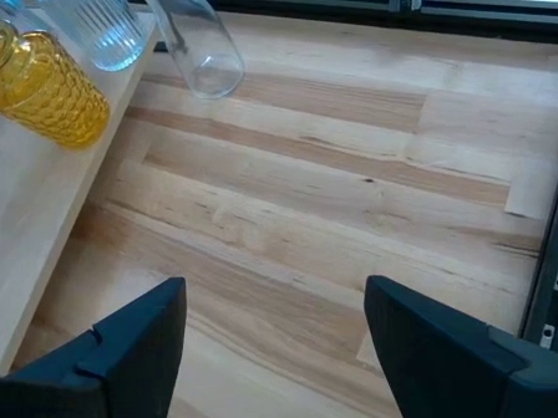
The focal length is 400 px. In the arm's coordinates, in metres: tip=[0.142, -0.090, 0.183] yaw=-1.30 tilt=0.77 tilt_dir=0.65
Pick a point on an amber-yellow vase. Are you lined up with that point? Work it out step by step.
Amber-yellow vase: pixel (40, 91)
Going straight down, the gripper lands at: (352, 339)
Offset right in the image ≈ -0.197 m
Offset up in the image ≈ 0.171 m
Image right, in the arm's axes = (cos(yaw), sin(yaw)) = (cos(-1.30), sin(-1.30)) = (0.267, -0.964)
Image up, in the arm's axes = (-sin(yaw), cos(yaw)) = (0.964, 0.267)
Move = offset right · image right + offset up · image up = -0.197 · (0.267, -0.964) + 0.171 · (0.964, 0.267) = (0.112, 0.236) m
New position = tip + move = (0.142, -0.090) + (0.112, 0.236) = (0.254, 0.146) m
Distance to move = √(0.112² + 0.236²) = 0.261 m
Lined up (within 0.02 m)? 0.261 ≥ 0.02, so no
